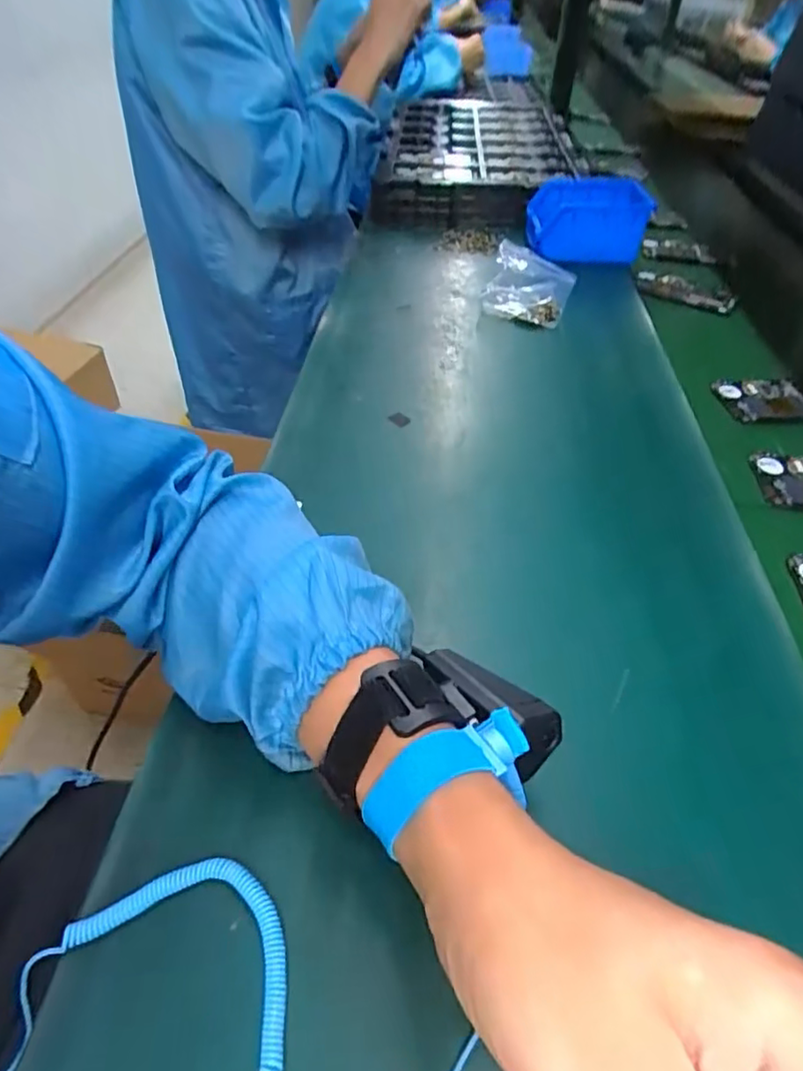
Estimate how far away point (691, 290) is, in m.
0.712
